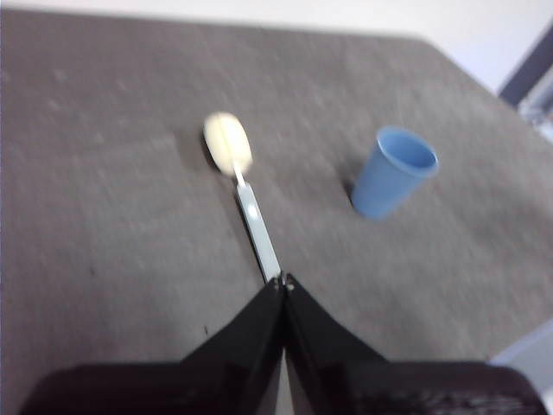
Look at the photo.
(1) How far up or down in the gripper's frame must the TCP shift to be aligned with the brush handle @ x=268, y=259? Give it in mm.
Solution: 130mm down
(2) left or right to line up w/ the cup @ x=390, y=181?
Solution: Right
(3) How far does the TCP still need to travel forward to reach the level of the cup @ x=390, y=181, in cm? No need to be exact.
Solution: Around 34cm
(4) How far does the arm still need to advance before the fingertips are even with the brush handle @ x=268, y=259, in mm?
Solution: Around 265mm
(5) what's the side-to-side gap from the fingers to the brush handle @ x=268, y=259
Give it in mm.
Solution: 16mm to the left
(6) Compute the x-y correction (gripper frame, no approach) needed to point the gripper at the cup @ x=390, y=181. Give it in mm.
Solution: 131mm to the right, 64mm down
